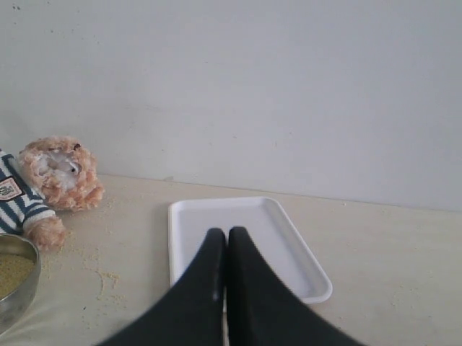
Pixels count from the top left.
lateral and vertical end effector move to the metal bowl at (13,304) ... 8 inches left and 7 inches down
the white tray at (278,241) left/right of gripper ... right
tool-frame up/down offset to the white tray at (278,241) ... 9 inches down
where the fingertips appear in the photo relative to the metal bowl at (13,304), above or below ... above
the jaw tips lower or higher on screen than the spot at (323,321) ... higher
